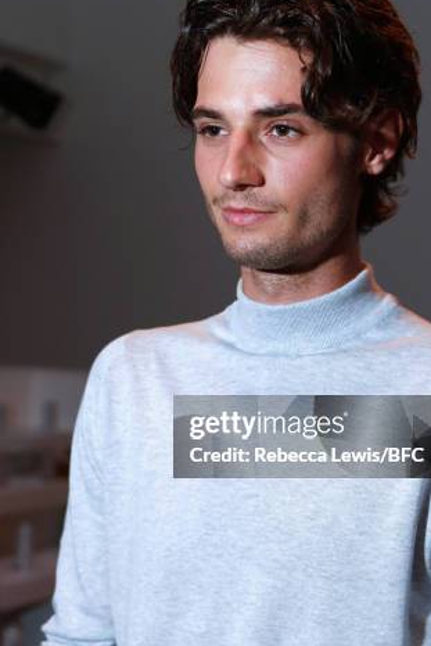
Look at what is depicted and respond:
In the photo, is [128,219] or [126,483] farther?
[128,219]

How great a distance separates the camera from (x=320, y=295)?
102 cm

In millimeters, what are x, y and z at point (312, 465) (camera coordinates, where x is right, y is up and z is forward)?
(82, -121, 981)

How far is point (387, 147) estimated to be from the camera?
1.07 metres

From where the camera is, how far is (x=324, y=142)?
1.00 m

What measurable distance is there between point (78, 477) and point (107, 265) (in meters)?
1.05

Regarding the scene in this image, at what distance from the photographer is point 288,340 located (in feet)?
3.33

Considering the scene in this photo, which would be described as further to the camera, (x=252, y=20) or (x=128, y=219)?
(x=128, y=219)

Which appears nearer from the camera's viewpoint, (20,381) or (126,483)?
(126,483)

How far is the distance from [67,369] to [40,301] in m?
0.14

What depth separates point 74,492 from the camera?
1.11 metres

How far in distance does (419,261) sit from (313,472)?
0.63m

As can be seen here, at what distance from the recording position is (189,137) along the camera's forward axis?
6.86 feet

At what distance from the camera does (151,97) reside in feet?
6.64

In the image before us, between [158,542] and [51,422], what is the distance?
1419 millimetres

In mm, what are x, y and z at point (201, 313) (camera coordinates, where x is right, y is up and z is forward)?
(-23, 15, 1891)

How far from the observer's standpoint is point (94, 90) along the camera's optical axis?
213cm

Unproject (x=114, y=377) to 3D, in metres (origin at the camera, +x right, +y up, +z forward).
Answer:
(-0.10, -0.05, 1.10)

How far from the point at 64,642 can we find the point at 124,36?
47.7 inches

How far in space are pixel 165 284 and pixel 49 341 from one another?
1.07ft

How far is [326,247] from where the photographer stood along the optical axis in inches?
39.9
